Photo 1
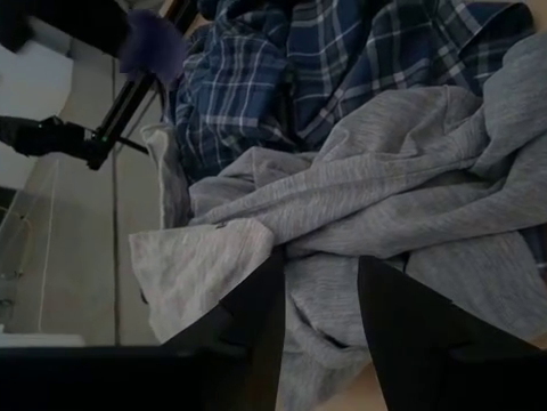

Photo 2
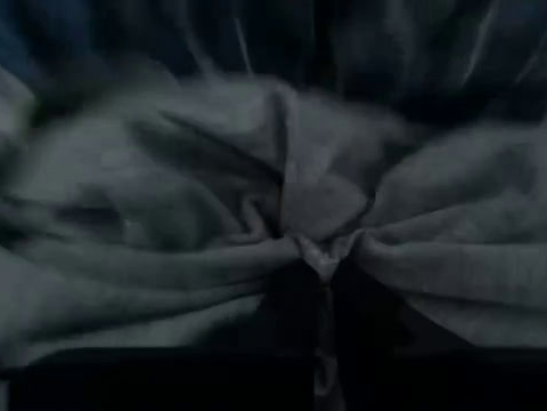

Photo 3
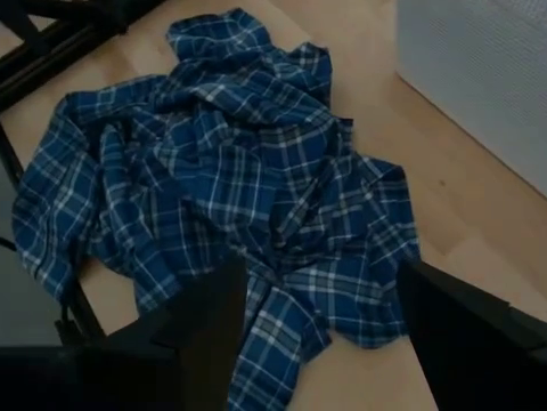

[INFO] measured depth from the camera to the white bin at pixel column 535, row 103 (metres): 0.30
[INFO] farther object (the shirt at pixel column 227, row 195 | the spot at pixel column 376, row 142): spot at pixel column 376, row 142
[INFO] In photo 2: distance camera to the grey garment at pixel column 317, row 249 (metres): 0.10
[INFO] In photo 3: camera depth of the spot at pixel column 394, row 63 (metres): 0.47
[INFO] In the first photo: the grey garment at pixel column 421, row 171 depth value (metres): 0.18
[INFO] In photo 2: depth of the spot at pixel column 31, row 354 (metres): 0.11
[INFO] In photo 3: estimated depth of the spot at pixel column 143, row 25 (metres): 0.57
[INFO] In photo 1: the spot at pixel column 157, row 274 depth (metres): 0.22
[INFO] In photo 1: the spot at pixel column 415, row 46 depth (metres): 0.23
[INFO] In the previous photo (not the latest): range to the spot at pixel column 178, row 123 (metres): 0.11
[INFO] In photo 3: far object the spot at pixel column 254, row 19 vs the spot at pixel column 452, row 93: spot at pixel column 254, row 19
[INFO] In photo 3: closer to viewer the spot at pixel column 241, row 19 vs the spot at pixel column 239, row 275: spot at pixel column 239, row 275
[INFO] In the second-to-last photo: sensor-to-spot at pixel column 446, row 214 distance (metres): 0.10
